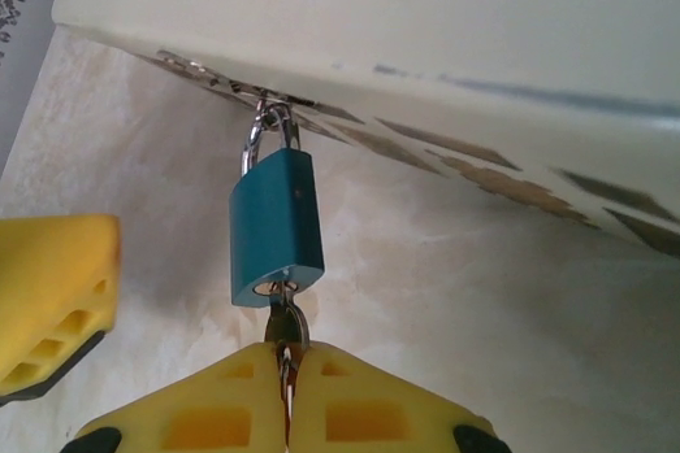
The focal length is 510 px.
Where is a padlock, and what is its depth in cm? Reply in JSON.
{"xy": [273, 212], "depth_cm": 9.2}
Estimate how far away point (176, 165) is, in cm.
25.8
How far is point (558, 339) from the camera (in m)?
0.103
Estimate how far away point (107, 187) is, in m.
0.319
